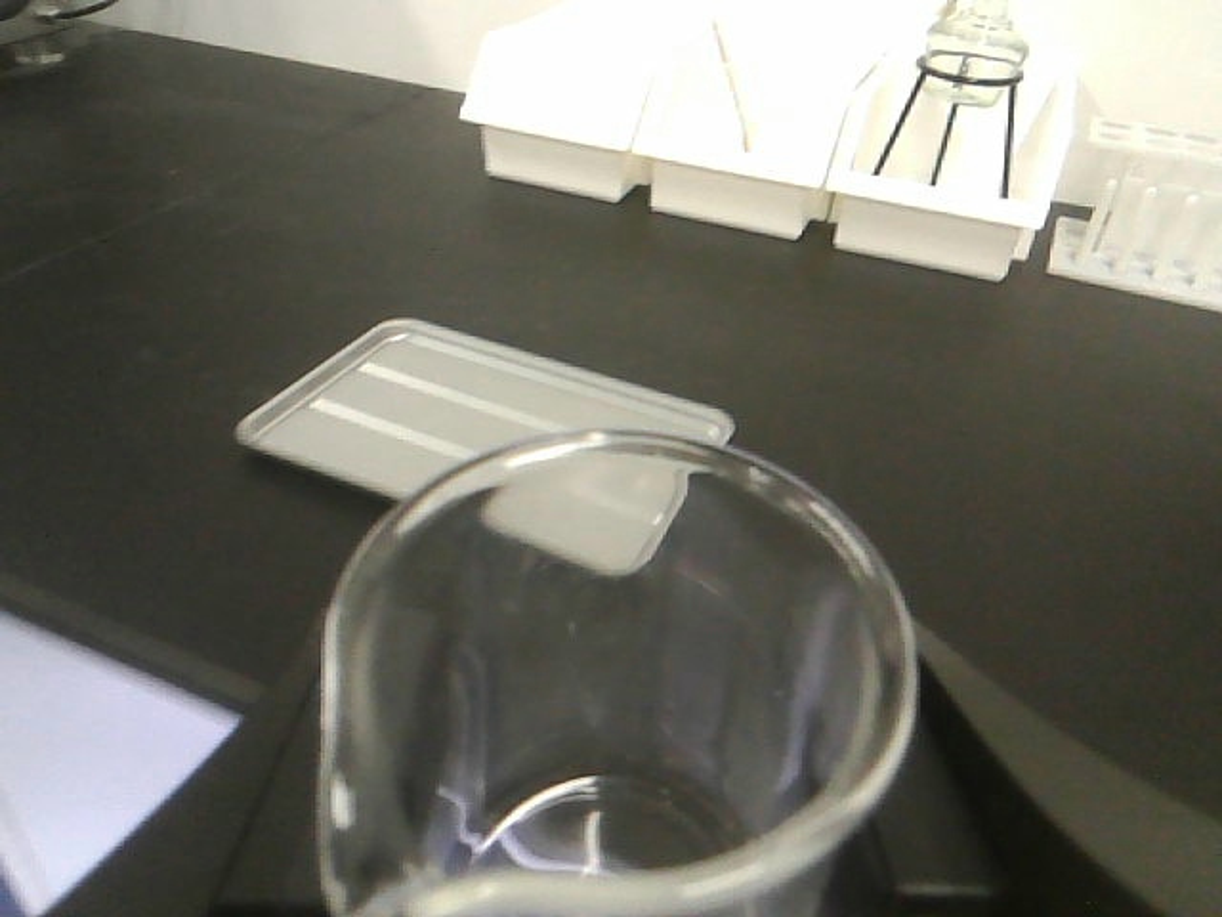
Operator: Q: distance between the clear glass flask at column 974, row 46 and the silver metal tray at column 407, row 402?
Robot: approx. 50.6 cm
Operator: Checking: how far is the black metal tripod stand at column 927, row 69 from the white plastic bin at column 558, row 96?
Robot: approx. 31.8 cm
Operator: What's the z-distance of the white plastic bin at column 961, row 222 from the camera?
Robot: approx. 69.9 cm
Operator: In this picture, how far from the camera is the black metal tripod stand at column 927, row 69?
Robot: approx. 73.1 cm
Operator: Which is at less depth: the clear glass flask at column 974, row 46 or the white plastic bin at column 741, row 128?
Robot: the clear glass flask
